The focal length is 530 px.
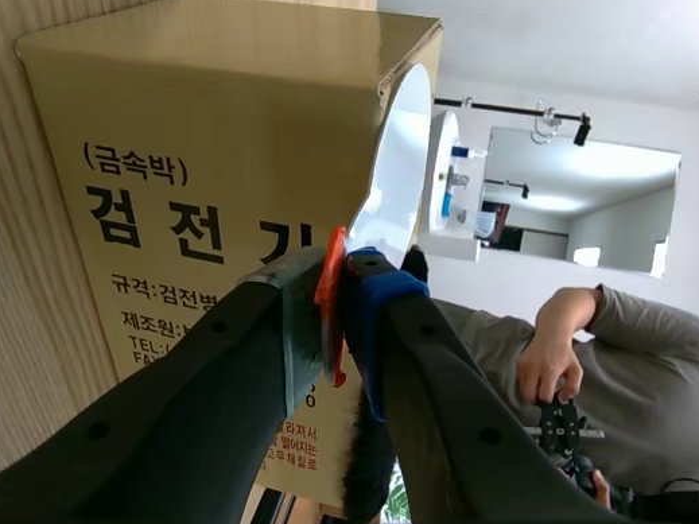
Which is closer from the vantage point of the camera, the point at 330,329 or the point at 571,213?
the point at 330,329

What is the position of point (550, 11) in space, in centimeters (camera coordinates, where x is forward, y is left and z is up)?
(176.2, -70.1, 87.6)

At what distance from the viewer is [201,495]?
0.073m

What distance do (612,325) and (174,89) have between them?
36.98 inches

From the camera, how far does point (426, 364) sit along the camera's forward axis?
0.079 m

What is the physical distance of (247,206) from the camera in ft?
0.481

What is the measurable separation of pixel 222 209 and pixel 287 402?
6.6 cm

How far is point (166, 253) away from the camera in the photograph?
6.54 inches

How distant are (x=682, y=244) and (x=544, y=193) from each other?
681 millimetres

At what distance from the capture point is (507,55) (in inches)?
85.40

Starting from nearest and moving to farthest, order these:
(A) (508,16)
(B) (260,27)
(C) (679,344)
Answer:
(B) (260,27) < (C) (679,344) < (A) (508,16)

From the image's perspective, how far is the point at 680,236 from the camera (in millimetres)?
2314

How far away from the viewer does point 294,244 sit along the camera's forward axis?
0.149 metres

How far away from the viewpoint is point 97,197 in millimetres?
162

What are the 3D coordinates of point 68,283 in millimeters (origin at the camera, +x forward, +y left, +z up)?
(181, 93, -7)

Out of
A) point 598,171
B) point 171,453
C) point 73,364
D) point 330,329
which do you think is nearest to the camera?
point 171,453

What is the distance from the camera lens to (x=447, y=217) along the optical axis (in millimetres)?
2574

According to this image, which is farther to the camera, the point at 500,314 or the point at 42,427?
the point at 500,314

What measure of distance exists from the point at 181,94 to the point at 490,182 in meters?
2.692

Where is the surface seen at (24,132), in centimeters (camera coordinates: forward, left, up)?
(15.4, 9.2, 3.7)

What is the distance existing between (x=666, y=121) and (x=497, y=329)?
1951 mm

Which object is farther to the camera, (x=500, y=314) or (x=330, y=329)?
(x=500, y=314)

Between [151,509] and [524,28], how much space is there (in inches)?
85.88
